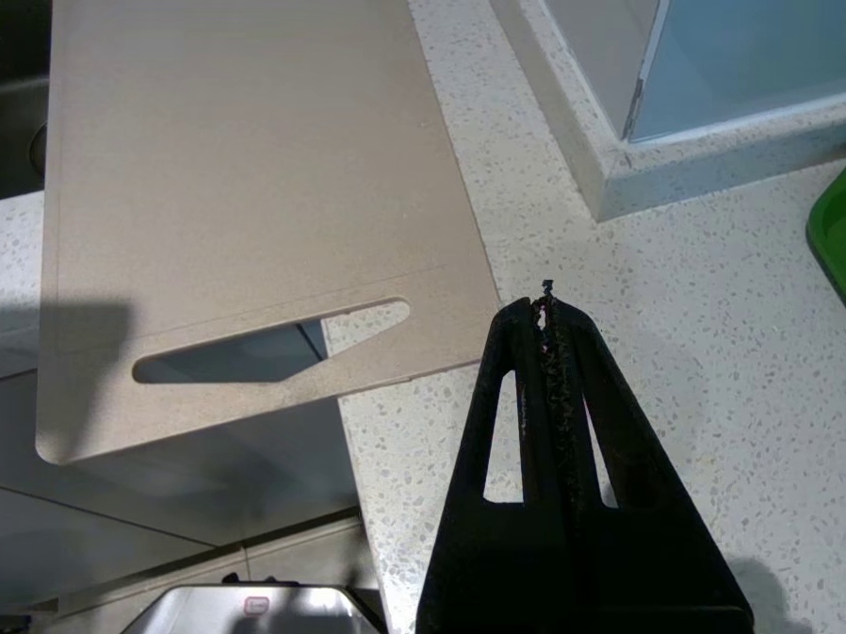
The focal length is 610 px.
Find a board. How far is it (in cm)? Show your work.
Location: (254, 189)
Opposite edges: (43, 232), (479, 232)
Size in pixels = 479 - 43 = 436 px
Real size ≈ 25.0 cm
Distance = focal length × real size / size in pixels = 610 × 25.0 / 436 = 35.0 cm
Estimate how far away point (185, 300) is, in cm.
33.0
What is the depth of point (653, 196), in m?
0.347
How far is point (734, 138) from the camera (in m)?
0.332
